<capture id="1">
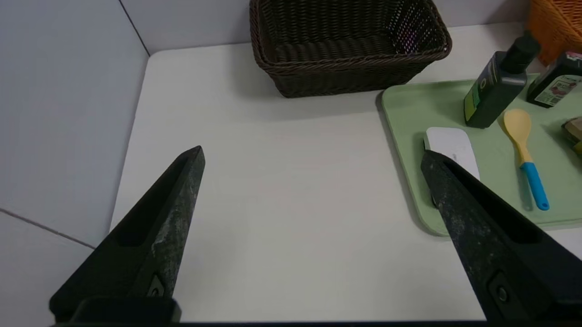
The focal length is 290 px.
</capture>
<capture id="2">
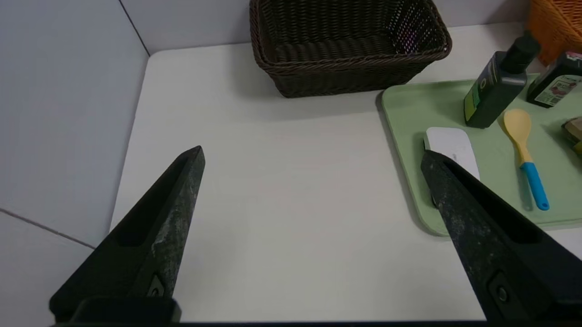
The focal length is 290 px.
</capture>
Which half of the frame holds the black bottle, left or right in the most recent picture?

right

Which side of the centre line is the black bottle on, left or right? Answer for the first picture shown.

right

